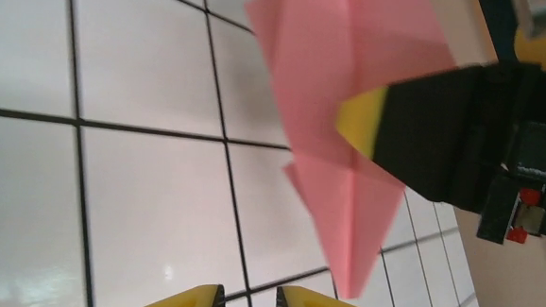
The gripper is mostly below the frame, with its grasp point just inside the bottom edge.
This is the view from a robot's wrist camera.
how much sideways and how much vertical for the gripper to target the pink paper plane
I need it in centimetres. Reply in plain English.
It needs 5.0 cm right and 5.1 cm up.

How much reach is still needed along the approach axis to get level with the pink paper plane? I need it in centimetres. Reply in plain English.
13.7 cm forward.

